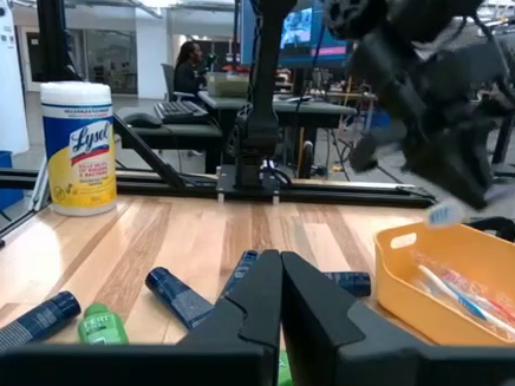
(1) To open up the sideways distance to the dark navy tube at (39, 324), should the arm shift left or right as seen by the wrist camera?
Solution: Right.
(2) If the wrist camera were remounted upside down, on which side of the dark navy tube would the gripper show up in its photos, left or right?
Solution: Left.
